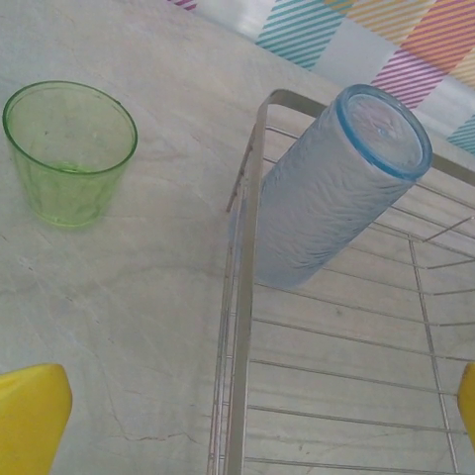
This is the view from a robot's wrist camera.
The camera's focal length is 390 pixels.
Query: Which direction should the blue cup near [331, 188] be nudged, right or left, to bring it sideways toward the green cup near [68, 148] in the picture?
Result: left
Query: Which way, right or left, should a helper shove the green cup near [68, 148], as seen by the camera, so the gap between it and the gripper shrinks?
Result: right
